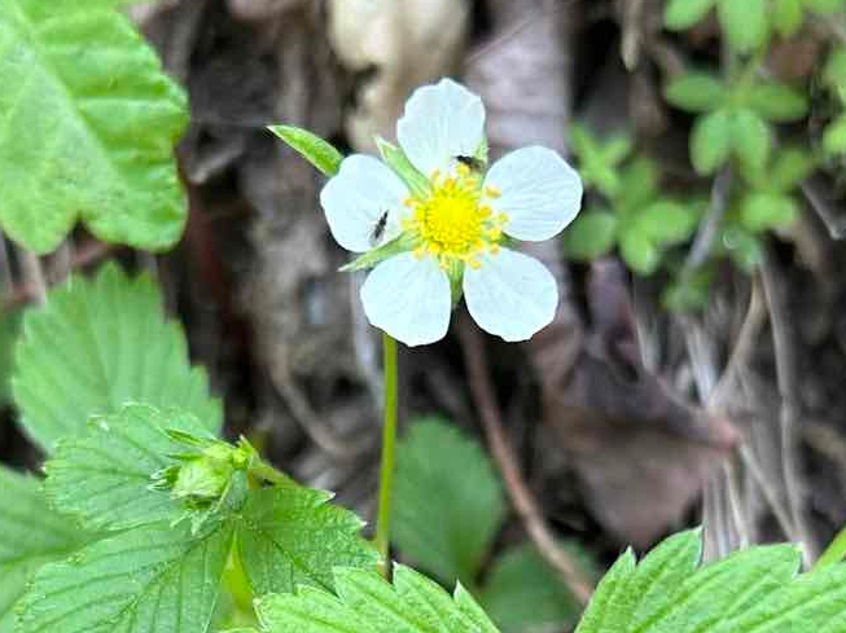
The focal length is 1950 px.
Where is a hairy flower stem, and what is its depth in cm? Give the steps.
Location: (386, 451)
Endpoints: (384, 575), (389, 335)
Size in the image = √((389 - 384)² + (575 - 335)²) = 240 px
Physical size ≈ 1.7 cm
Depth = focal length · physical size / size in the image = 1950 · 1.7 / 240 = 13.8 cm
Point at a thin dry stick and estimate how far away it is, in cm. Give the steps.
Location: (789, 408)
Endpoints: (767, 256), (807, 563)
Size in the image = √((807 - 767)² + (563 - 256)²) = 310 px
Physical size ≈ 3.1 cm
Depth = focal length · physical size / size in the image = 1950 · 3.1 / 310 = 19.5 cm
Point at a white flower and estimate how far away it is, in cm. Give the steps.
Location: (451, 222)
Endpoints: (402, 117), (511, 339)
Size in the image = √((511 - 402)² + (339 - 117)²) = 247 px
Physical size ≈ 1.8 cm
Depth = focal length · physical size / size in the image = 1950 · 1.8 / 247 = 14.2 cm
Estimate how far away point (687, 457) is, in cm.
18.3
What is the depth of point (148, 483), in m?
0.140
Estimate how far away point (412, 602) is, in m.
0.134
